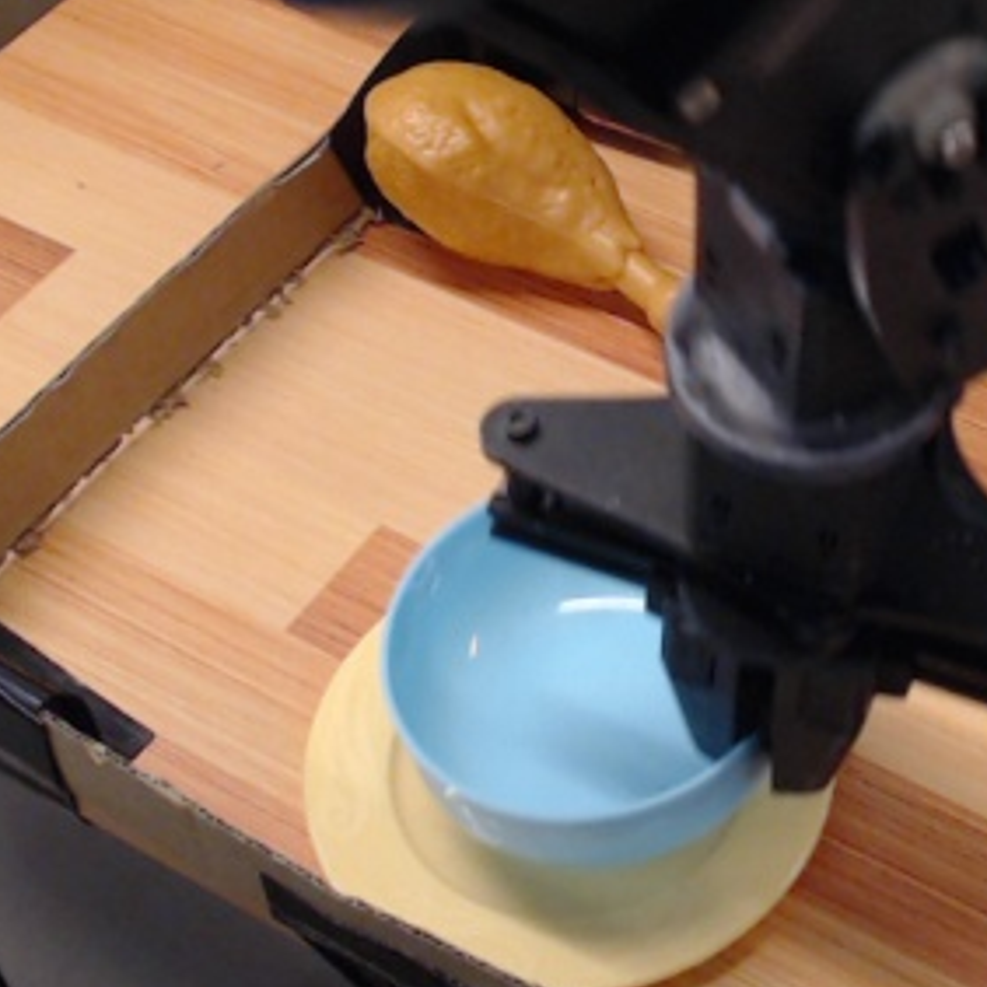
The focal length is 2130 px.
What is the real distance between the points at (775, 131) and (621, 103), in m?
0.020
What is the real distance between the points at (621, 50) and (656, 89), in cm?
0.7
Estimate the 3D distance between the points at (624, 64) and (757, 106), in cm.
1.4
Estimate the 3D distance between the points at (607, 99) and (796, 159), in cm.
2.8
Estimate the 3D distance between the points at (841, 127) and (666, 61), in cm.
2.4
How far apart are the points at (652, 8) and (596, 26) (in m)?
0.006
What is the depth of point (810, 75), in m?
0.215
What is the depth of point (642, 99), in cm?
20.9
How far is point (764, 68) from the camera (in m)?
0.211
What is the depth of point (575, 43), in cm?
20.3
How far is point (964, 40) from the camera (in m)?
0.225
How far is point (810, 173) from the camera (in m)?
0.229
